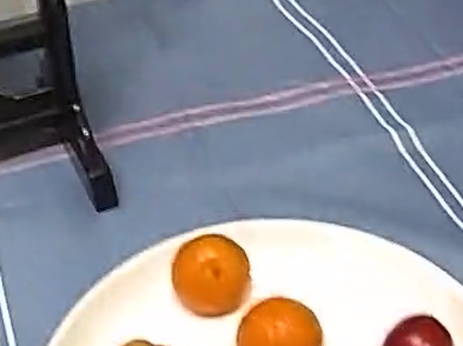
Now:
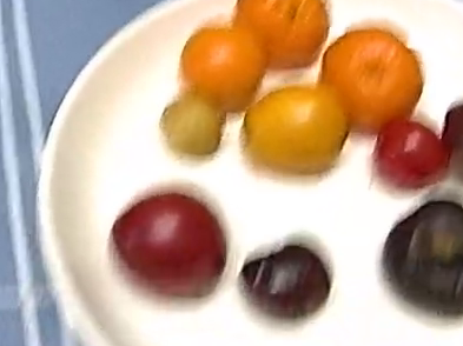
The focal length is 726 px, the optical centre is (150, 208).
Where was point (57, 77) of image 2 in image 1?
[32, 331]
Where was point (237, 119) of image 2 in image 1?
out of view
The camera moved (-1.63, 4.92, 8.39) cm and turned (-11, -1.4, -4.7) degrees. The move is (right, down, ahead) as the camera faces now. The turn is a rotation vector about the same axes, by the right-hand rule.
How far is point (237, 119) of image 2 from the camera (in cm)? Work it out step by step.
In image 1: out of view, so can't triangulate
Depth: about 31.7 cm
